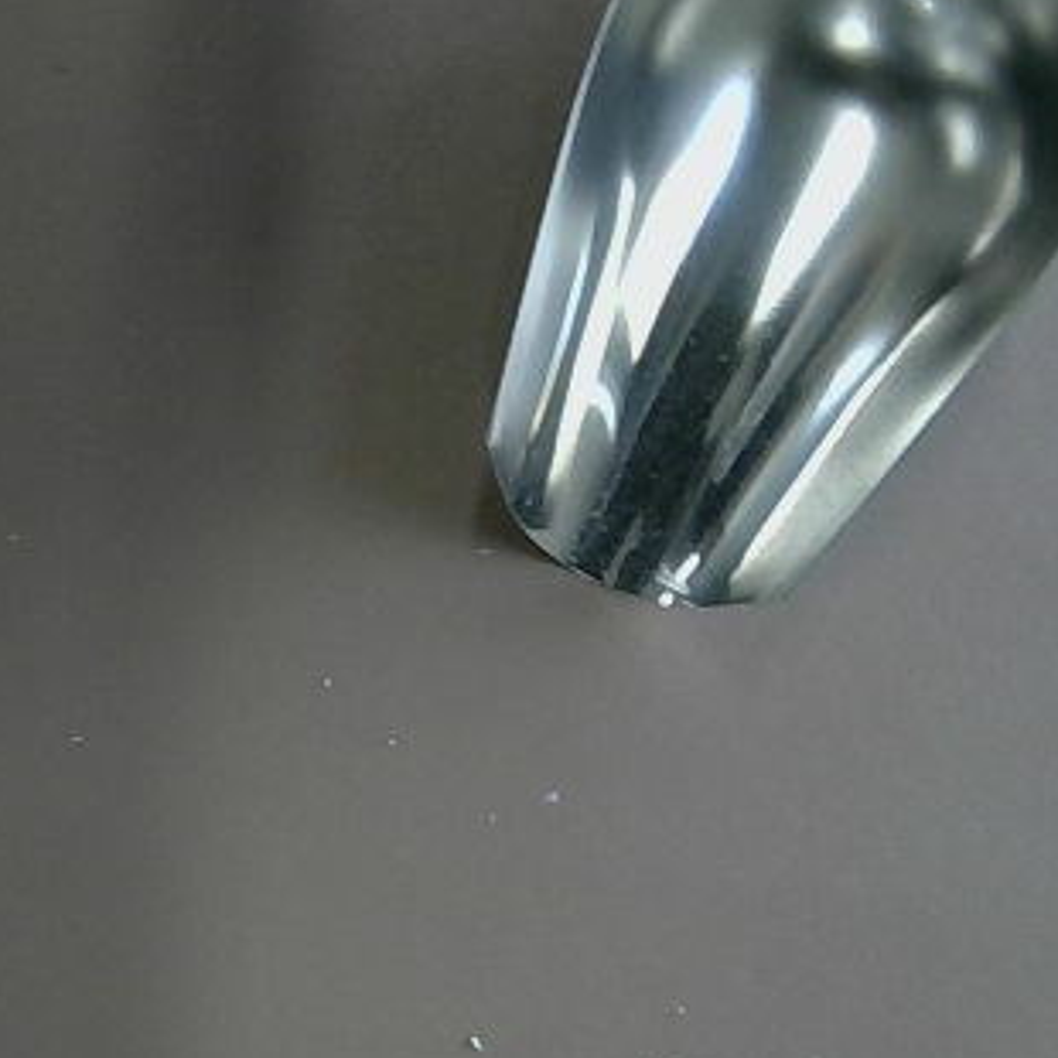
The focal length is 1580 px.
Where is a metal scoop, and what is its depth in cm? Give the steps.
Pixel: (837, 131)
Edge pixels: (564, 149), (1014, 299)
Apparent span = √((1014 - 564)² + (299 - 149)²) = 474 px
Physical span ≈ 9.1 cm
Distance = focal length × physical span / apparent span = 1580 × 9.1 / 474 = 30.3 cm
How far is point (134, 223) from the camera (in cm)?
32.7
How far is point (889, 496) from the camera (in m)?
0.335
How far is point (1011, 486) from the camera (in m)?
0.336
